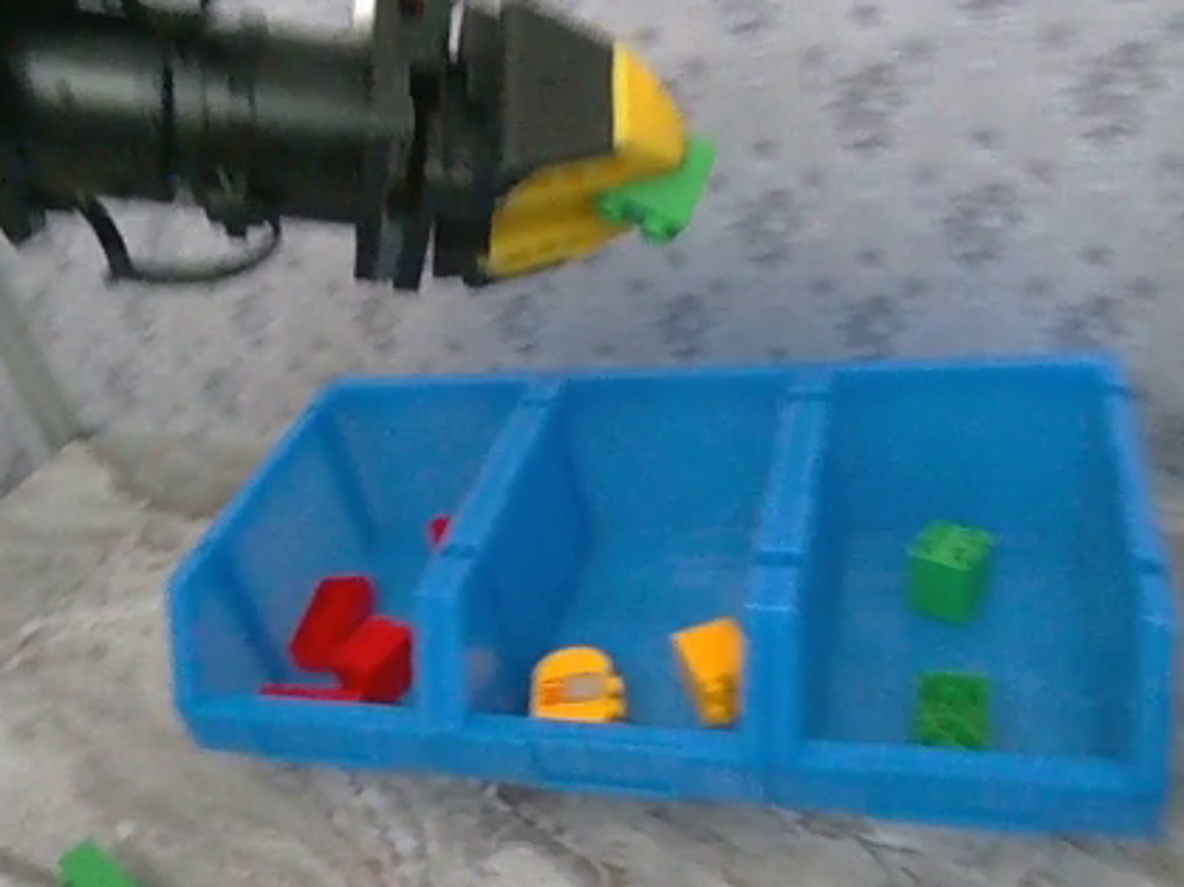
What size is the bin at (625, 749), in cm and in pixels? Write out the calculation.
True size ≈ 45.2 cm
Edge pixels: (174, 579), (1171, 599)
Apparent size = √((1171 − 174)² + (599 − 579)²) = 997 px
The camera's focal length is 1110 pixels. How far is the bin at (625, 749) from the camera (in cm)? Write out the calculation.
Distance = focal length × true size / apparent size = 1110 × 45.2 / 997 = 50.3 cm
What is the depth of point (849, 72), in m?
0.568
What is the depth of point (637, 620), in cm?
63.3
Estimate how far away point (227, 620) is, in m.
0.594
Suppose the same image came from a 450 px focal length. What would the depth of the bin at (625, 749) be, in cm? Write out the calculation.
Distance = focal length × true size / apparent size = 450 × 45.2 / 997 = 20.4 cm
